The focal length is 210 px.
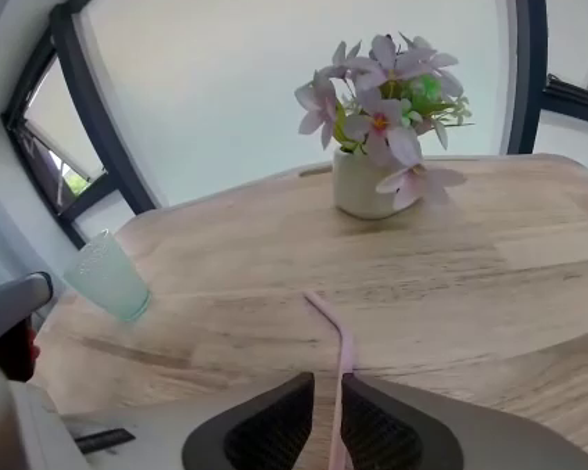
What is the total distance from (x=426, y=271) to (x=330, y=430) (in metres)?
0.15

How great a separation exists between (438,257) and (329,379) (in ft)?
0.48

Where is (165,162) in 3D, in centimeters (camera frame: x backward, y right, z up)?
(-88.6, -57.2, 32.8)

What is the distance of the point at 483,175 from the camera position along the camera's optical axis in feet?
0.87

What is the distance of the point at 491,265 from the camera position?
13.8 cm

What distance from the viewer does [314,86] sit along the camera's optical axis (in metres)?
0.18

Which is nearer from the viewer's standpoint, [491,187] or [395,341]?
[395,341]

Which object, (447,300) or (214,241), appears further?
(214,241)

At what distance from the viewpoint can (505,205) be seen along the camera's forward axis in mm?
192

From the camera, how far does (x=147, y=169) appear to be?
0.92 metres

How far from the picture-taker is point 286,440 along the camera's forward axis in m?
0.06

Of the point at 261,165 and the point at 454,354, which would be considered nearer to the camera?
the point at 454,354

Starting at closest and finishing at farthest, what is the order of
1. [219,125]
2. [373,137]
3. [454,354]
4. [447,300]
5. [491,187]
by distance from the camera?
[454,354] < [447,300] < [373,137] < [491,187] < [219,125]

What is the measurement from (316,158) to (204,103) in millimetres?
463

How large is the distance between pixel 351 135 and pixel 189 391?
9.84 inches

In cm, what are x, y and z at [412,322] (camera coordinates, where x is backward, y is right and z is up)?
(-12.7, 8.5, -6.2)

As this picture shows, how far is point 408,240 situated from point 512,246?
0.11 m

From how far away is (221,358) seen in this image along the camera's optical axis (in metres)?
0.15

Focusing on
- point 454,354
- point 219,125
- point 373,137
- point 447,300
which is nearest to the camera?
point 454,354

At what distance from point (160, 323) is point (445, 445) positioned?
266 millimetres

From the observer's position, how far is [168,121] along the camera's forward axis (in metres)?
0.77

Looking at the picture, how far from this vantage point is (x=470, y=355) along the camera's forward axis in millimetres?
91

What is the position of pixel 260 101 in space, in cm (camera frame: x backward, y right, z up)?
(-68.9, -12.8, 45.9)
